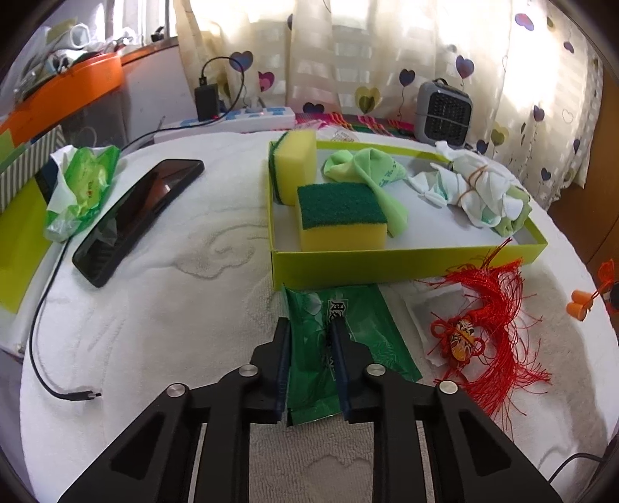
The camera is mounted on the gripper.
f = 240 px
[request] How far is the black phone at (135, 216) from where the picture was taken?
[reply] 6.7 in
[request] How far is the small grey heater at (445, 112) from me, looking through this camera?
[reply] 12.7 in
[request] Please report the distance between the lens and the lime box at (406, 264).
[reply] 5.4 in
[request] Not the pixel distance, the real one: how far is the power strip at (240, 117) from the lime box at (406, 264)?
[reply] 14.4 in
